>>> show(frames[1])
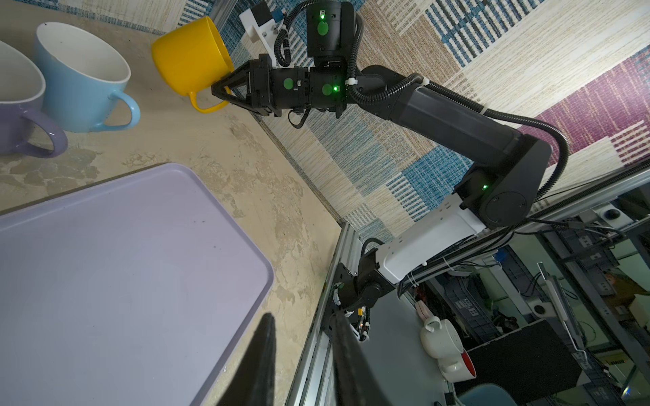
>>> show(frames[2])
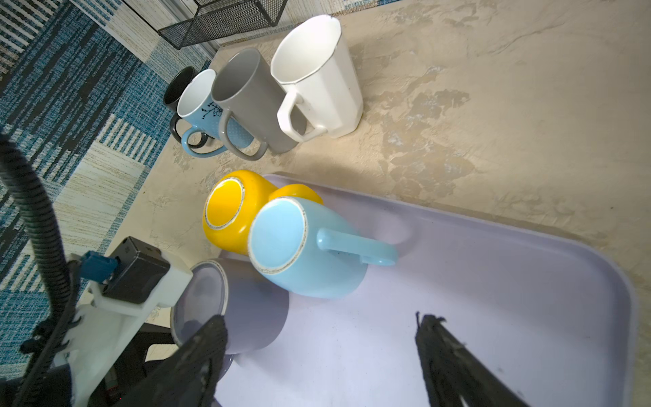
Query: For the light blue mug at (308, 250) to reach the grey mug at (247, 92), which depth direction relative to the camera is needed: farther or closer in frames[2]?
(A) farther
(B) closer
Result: (A) farther
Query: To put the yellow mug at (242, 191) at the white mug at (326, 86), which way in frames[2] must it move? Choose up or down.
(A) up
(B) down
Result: (A) up
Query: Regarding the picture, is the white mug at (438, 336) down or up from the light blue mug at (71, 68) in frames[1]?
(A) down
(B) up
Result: (A) down
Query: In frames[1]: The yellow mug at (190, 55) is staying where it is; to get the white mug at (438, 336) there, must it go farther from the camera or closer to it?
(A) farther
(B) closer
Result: (B) closer
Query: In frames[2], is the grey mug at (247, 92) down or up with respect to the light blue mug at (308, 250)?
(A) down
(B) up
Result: (B) up
